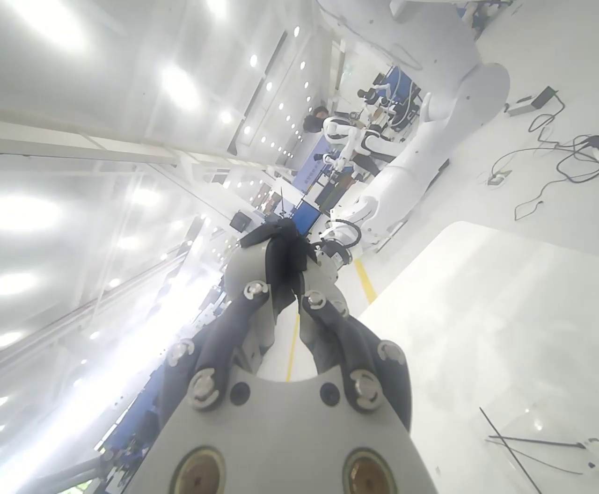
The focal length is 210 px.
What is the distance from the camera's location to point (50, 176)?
5.717m

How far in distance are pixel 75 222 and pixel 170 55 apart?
6.036 meters

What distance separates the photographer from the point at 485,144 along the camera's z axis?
1914 mm

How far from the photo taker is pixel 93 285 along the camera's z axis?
8.918m

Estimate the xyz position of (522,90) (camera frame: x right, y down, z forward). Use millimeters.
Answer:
(2137, -1410, 1897)

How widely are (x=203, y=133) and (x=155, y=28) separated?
389.4 cm

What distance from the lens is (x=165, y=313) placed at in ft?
29.364

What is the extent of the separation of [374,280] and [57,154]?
665.1cm

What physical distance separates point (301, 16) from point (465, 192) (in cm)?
1133.9

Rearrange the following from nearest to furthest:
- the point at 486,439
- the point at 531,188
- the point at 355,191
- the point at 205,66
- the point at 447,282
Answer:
the point at 486,439
the point at 447,282
the point at 531,188
the point at 355,191
the point at 205,66

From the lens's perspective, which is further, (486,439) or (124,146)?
(124,146)

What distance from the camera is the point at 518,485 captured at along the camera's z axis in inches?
10.68

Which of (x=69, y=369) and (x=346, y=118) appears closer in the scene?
(x=346, y=118)

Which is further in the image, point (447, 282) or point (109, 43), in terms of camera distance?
point (109, 43)

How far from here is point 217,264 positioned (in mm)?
9943

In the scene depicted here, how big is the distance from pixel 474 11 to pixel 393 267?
19.127ft

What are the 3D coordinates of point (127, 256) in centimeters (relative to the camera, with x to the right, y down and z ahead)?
(-709.7, 46.4, 919.8)

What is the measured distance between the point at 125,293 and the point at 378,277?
10.959 metres

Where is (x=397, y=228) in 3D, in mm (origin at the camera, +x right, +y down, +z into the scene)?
(1283, -201, 2455)

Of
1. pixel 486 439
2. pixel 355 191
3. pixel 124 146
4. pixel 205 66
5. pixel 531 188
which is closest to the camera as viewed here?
pixel 486 439

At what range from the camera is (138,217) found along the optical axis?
868.6 cm

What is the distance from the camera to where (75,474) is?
2.112 metres

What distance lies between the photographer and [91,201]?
702.8 centimetres
